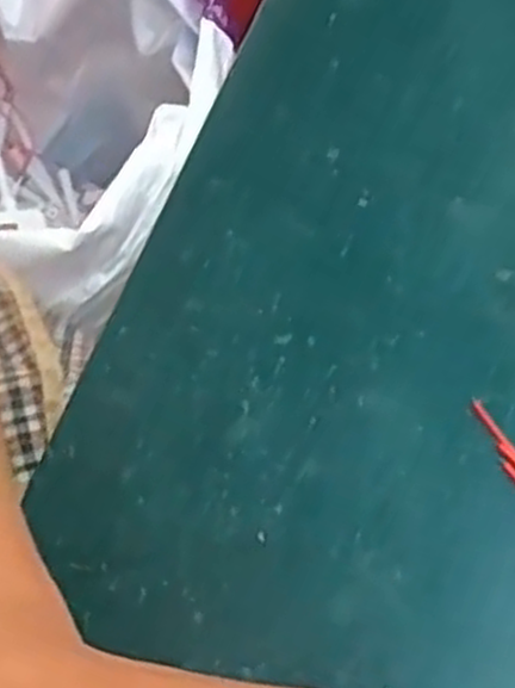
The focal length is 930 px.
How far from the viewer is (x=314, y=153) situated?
0.305 metres

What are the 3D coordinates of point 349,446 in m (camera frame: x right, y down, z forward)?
(0.025, 0.027, 0.247)

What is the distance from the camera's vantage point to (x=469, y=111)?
306mm

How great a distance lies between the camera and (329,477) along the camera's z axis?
0.243 meters

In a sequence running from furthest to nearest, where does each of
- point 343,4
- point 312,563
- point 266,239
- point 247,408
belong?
1. point 343,4
2. point 266,239
3. point 247,408
4. point 312,563

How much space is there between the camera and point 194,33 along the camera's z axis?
53.9 centimetres

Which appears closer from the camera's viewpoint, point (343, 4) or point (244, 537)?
point (244, 537)

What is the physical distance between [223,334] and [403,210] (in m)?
0.071

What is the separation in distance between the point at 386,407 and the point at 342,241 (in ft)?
0.191

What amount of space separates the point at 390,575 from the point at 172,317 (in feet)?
0.317

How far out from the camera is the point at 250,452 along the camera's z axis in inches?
9.76

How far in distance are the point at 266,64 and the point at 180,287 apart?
0.345 feet

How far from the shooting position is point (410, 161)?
302 millimetres

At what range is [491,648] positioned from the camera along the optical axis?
217mm

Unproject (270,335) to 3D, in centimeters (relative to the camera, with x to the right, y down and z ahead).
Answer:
(0.4, -0.2, 26.7)

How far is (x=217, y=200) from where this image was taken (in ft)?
0.961

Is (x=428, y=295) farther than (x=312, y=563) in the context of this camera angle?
Yes

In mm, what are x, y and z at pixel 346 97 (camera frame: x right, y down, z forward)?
(31, -84, 321)

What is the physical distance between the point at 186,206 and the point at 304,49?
0.087 metres

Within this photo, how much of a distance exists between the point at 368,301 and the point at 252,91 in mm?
97

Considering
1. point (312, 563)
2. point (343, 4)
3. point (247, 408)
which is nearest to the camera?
point (312, 563)

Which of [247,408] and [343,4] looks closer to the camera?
[247,408]

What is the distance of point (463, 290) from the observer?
0.897 feet
